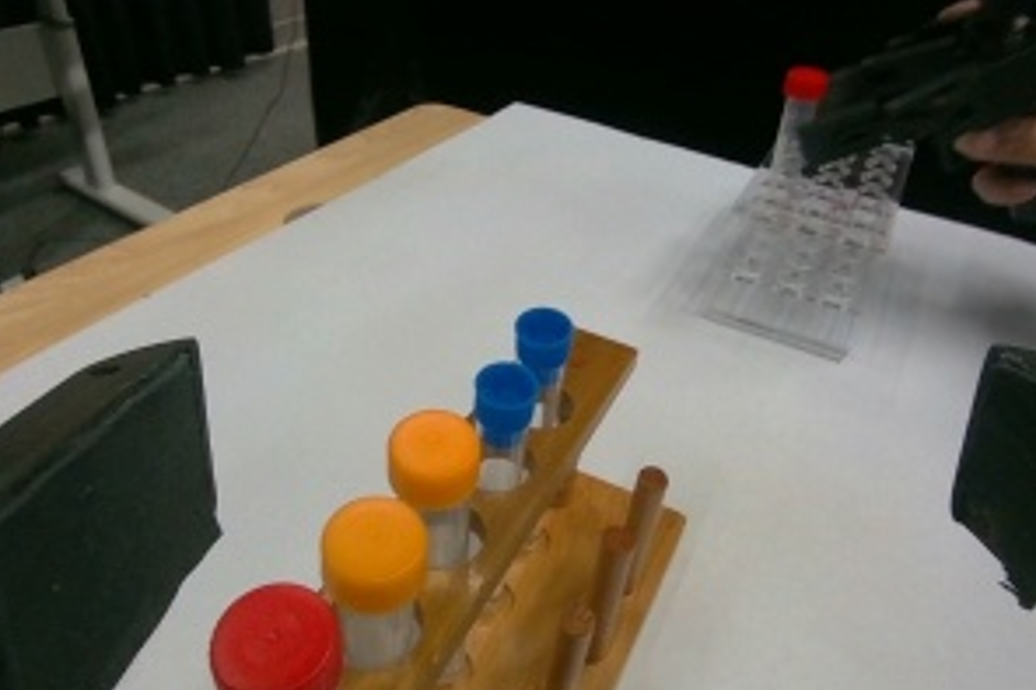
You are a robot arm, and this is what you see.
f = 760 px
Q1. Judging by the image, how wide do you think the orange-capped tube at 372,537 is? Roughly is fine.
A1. 2 centimetres

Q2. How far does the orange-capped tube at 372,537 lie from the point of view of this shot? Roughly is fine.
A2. 15 centimetres

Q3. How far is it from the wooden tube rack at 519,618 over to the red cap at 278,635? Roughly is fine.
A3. 15 centimetres

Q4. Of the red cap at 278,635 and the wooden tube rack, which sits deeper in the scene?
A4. the wooden tube rack

